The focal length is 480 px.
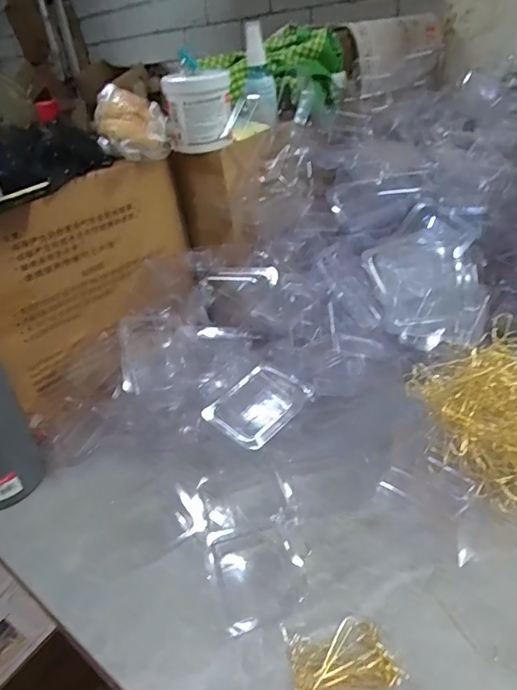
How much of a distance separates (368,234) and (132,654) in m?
0.48

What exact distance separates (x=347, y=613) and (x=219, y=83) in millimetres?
546

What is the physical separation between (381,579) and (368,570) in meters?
0.01

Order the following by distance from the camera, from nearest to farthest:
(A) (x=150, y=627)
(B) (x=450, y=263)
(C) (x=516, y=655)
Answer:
1. (C) (x=516, y=655)
2. (A) (x=150, y=627)
3. (B) (x=450, y=263)

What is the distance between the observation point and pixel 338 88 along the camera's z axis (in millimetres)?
680

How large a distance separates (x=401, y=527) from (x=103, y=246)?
1.452 feet

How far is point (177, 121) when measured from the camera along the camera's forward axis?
0.57 meters

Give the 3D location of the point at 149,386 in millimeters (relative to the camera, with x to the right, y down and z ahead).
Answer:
(-118, 45, 524)

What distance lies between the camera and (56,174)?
0.50 m

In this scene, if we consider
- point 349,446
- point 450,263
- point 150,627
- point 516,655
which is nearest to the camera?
point 516,655

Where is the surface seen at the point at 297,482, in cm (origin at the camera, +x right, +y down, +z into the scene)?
(3.9, 13.8, 48.5)

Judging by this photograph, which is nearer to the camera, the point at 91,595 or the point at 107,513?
the point at 91,595

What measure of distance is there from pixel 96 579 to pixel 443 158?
0.59 metres

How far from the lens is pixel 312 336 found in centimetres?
52.7

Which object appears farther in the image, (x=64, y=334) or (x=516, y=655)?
(x=64, y=334)

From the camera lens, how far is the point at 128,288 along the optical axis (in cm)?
62.5

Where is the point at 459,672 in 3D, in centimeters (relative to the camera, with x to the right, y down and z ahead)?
(13.7, 22.2, 32.7)

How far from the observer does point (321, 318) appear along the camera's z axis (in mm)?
531

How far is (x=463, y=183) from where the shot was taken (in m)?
0.56

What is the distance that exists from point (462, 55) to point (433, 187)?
0.54 meters

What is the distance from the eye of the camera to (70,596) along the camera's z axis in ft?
1.36

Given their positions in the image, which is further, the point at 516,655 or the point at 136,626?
the point at 136,626

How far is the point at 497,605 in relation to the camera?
1.188 feet
